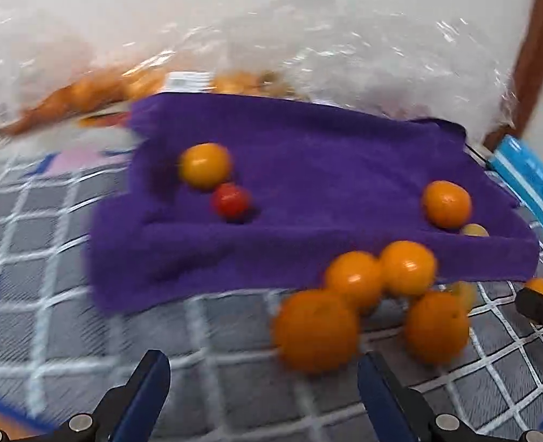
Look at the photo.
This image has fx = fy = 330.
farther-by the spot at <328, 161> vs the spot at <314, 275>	12.9cm
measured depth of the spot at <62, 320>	13.2cm
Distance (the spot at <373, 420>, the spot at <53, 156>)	30.1cm
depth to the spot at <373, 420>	8.4cm
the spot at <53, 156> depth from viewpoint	24.4cm
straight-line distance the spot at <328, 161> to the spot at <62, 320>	25.4cm
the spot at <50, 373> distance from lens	11.1cm
